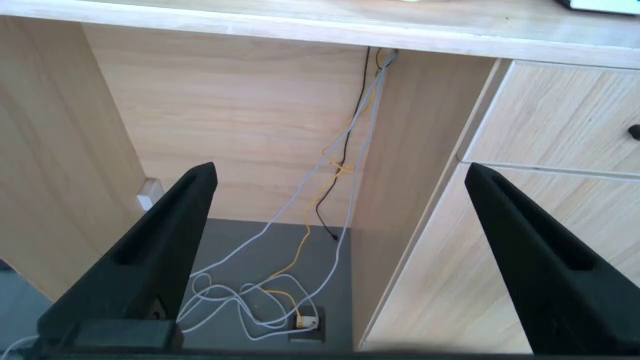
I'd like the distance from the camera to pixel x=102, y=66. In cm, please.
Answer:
It's about 87.6 cm away.
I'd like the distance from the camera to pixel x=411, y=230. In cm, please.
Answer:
It's about 55.5 cm away.
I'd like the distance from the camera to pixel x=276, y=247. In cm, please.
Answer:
It's about 123.4 cm away.
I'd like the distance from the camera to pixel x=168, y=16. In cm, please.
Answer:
It's about 28.1 cm away.
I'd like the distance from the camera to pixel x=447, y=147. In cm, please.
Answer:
It's about 43.6 cm away.
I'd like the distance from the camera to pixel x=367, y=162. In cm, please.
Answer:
It's about 100.9 cm away.
